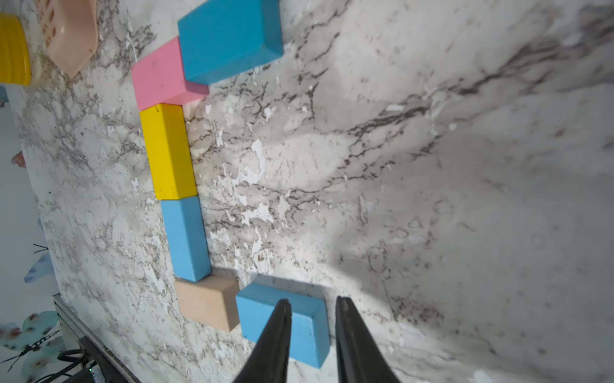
The camera depth at the pink block located at (156,72) is 136 millimeters.
The range from the camera to the tan block located at (206,305) is 153 millimeters.
The tan block located at (206,305) and the end light blue block located at (309,328) sit about 85 millimeters from each other.
A gripper closing on the spine light blue block located at (186,238) needs an opening of about 29 millimeters.
The length of the spine light blue block located at (186,238) is about 57 millimeters.
